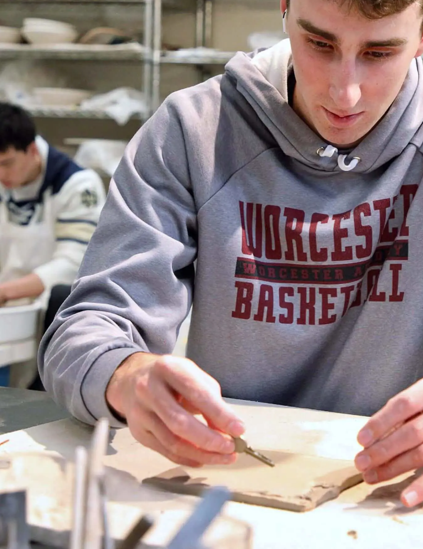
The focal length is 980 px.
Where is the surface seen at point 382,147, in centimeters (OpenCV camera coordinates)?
(22, -16, 125)

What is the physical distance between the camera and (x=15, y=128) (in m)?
3.39

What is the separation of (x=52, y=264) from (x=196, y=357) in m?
2.17

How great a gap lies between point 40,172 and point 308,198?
96.7 inches

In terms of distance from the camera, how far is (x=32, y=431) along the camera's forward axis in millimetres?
1050

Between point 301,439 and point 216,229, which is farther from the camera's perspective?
point 216,229

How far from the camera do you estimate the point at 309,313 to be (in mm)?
1260

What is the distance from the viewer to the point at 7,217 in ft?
11.9

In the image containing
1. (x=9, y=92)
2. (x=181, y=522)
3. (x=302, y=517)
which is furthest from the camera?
(x=9, y=92)

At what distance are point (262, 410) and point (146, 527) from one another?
0.73 metres

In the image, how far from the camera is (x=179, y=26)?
4.58 metres

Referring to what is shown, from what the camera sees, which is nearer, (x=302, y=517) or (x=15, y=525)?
(x=15, y=525)

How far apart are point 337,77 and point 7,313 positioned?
1653 mm

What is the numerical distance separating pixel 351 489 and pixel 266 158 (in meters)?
0.55

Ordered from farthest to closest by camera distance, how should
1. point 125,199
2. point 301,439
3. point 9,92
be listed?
1. point 9,92
2. point 125,199
3. point 301,439

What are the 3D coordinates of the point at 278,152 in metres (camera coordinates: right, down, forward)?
(0.09, -0.16, 1.30)

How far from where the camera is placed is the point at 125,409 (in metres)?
0.95

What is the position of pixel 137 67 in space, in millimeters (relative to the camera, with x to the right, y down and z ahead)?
(-351, -976, 4611)

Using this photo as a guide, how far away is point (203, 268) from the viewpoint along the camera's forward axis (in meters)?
1.28

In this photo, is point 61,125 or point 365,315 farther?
point 61,125

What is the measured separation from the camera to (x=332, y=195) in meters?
1.29

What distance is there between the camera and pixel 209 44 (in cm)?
453

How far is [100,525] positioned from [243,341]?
0.84 meters
